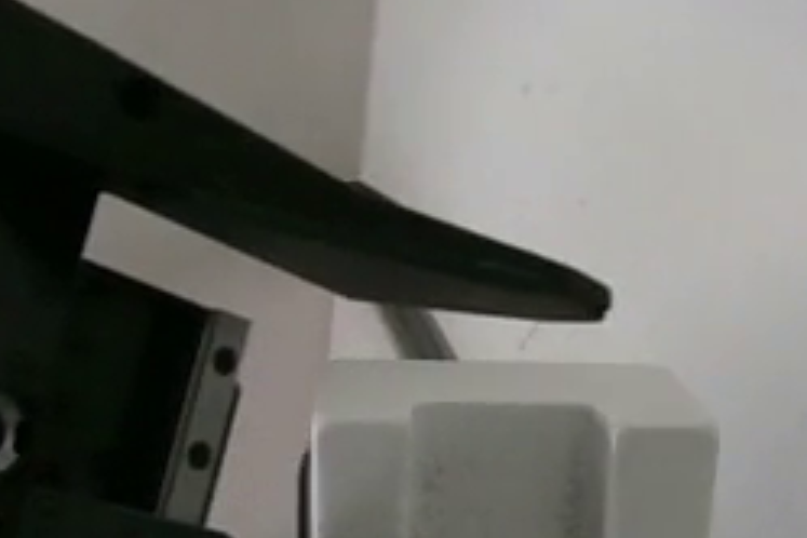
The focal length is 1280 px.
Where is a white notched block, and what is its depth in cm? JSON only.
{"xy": [513, 513], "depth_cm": 14.5}
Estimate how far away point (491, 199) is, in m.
0.607
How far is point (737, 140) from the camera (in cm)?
40.5
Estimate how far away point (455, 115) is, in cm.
63.9
